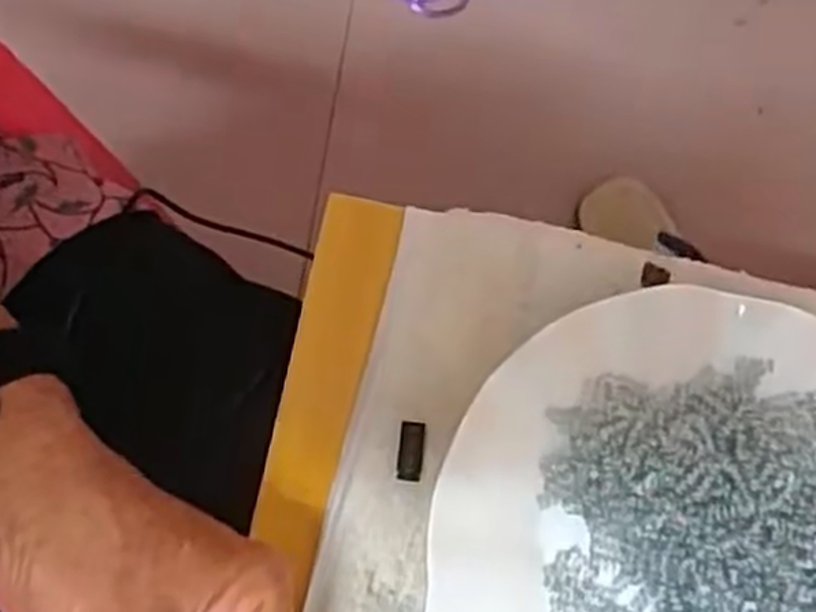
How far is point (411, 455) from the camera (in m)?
0.353
